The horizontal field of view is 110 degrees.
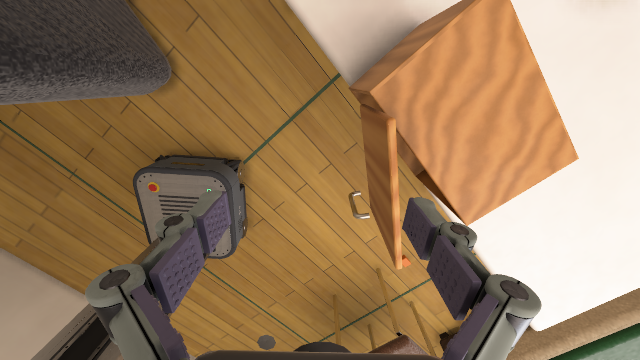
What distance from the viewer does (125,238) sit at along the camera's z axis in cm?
136.7

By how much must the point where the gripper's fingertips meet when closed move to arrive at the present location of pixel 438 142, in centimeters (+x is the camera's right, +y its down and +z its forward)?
(12.3, -5.6, 9.5)

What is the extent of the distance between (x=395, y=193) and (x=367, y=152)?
0.103 metres

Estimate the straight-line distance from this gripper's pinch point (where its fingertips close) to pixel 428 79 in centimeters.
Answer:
16.6

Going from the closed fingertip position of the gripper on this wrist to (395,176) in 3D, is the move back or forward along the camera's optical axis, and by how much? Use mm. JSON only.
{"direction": "forward", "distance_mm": 61}

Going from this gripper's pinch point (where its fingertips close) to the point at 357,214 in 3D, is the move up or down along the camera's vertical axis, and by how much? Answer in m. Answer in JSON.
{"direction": "down", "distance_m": 0.031}

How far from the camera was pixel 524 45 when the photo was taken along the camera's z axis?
0.657 feet

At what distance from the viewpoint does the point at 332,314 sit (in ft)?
5.378

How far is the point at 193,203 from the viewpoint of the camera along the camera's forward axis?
0.996 m

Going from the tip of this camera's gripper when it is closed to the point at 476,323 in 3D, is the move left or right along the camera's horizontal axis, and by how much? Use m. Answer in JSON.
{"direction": "right", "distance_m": 0.047}

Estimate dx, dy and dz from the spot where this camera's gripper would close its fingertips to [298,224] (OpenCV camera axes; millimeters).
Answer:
(-125, 243, 1199)

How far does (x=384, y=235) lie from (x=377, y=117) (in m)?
0.142

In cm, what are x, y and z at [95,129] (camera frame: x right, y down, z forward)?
(-109.5, -24.6, 111.4)

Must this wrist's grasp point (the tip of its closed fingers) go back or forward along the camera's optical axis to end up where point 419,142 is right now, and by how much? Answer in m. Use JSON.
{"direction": "forward", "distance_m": 0.095}

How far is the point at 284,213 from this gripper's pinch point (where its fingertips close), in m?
1.199

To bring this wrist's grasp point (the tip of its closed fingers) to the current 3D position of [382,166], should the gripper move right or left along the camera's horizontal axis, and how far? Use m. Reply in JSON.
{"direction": "right", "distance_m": 0.062}

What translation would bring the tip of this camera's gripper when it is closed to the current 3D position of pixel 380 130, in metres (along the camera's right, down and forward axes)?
(0.056, -0.062, 0.067)

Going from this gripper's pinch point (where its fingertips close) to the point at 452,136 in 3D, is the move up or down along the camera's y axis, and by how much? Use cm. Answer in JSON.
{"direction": "up", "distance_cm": 6.2}

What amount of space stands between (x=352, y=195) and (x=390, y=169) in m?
0.188

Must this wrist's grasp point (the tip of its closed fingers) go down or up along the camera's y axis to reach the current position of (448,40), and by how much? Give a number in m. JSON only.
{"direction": "up", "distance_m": 0.139}
